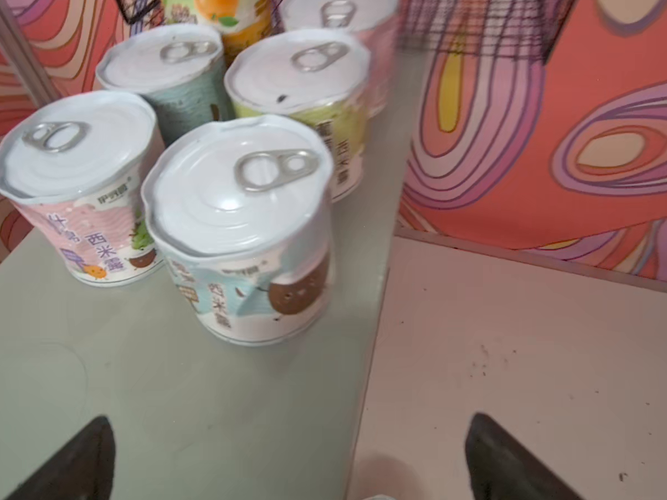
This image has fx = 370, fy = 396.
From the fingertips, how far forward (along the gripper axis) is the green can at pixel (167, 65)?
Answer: Approximately 6.6 in
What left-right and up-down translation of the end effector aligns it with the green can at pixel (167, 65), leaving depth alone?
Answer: 2.5 in left, 2.7 in up
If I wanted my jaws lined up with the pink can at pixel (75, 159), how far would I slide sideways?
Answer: 3.6 in left
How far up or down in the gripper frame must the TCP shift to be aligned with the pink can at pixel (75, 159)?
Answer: 1.4 in up
